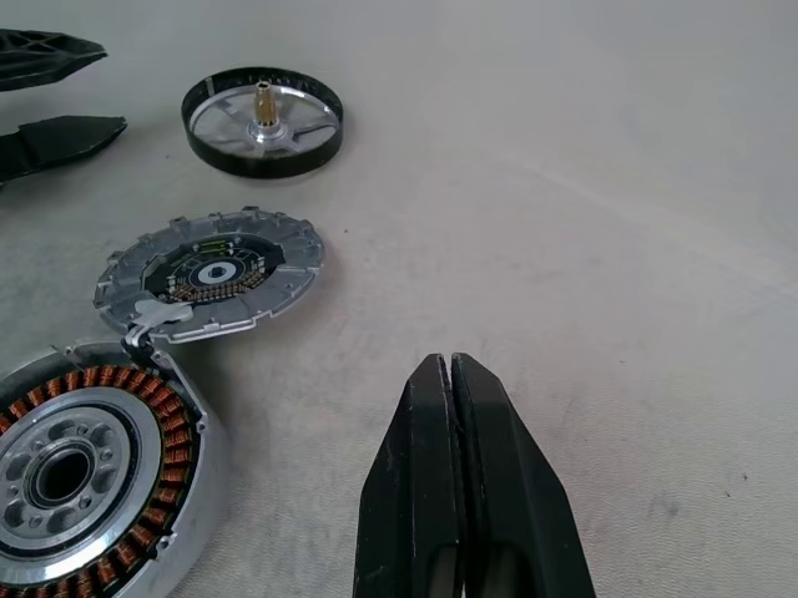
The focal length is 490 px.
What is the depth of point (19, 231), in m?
0.23
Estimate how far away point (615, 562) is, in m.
0.14
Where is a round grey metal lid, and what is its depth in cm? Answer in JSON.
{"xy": [217, 273], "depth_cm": 19.8}
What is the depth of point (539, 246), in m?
0.22
